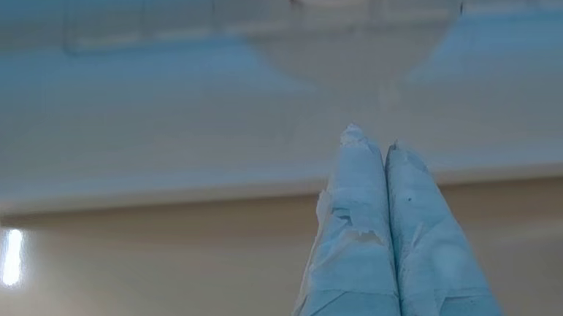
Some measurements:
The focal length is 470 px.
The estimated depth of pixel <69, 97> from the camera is 10 in.
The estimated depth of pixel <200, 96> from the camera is 9 in.
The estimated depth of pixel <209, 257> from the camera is 9 in.
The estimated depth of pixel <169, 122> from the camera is 9 in.
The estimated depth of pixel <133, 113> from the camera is 9 in.
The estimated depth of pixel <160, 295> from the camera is 9 in.
